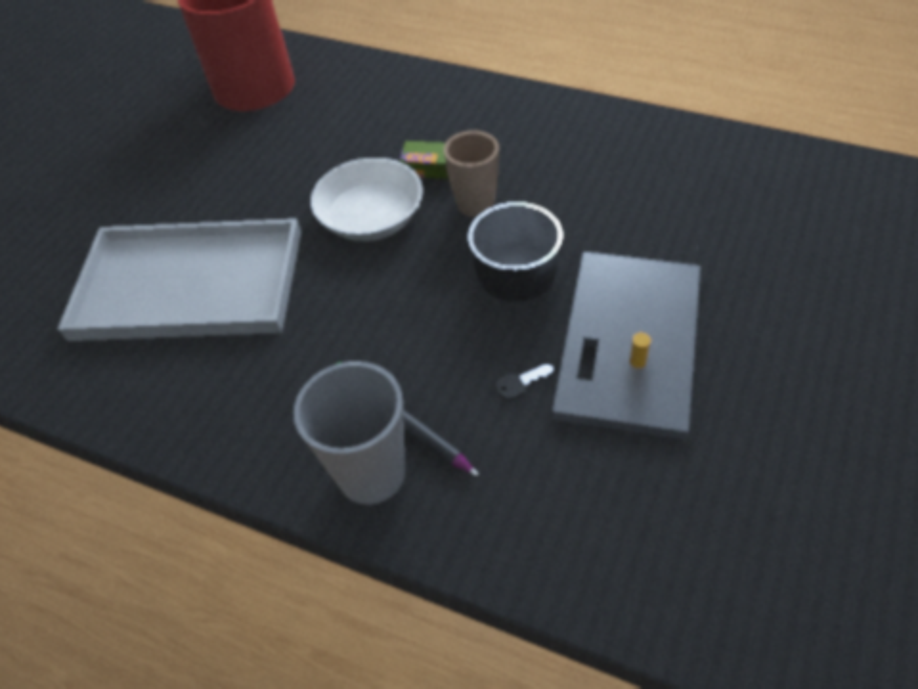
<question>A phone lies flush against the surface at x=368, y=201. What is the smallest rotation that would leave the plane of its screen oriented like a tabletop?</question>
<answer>~0 deg</answer>
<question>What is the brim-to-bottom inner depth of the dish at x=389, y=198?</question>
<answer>~2.0 cm</answer>
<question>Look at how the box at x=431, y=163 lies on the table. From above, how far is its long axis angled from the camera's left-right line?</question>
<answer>~10 deg</answer>
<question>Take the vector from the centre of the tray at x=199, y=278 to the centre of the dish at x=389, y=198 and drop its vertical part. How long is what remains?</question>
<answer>~17.4 cm</answer>
